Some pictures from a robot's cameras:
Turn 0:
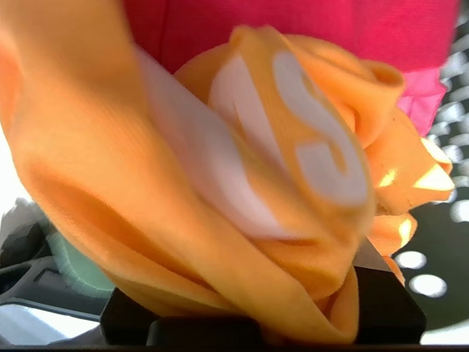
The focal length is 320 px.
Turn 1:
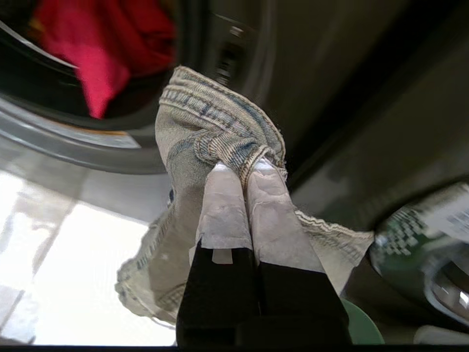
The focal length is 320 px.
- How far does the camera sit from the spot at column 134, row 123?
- about 423 millimeters
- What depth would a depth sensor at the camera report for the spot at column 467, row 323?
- about 511 millimeters
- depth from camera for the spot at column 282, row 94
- about 296 millimeters
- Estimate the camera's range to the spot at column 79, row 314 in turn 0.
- about 370 millimeters
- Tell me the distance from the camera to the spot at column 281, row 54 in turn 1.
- about 260 millimeters
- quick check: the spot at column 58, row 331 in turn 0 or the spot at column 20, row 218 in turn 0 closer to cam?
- the spot at column 58, row 331 in turn 0
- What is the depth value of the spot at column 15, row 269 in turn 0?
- about 429 millimeters
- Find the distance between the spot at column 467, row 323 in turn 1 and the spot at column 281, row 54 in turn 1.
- about 531 millimeters
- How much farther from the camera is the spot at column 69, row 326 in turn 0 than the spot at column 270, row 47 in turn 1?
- 120 millimeters
